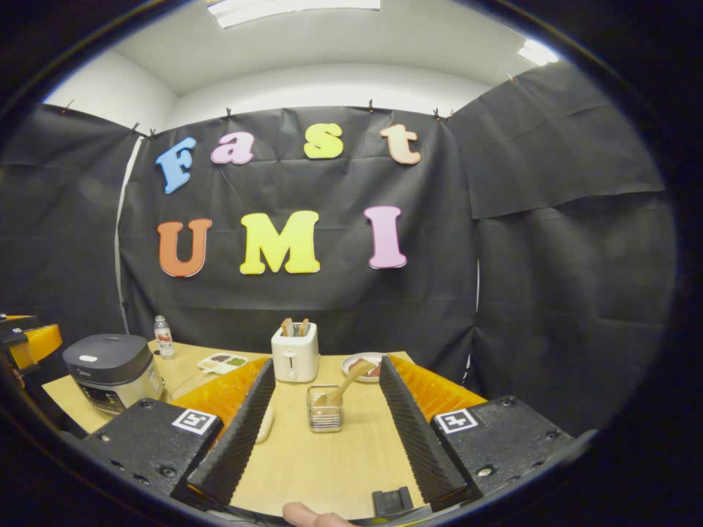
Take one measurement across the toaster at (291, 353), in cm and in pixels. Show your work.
Actual span ~ 13.7 cm
Edges: (272, 356), (318, 351)
Span in pixels = sqrt((318 - 272)**2 + (356 - 351)**2) = 46 px
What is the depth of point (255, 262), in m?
1.03
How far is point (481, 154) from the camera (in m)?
0.86
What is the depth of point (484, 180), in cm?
86.6
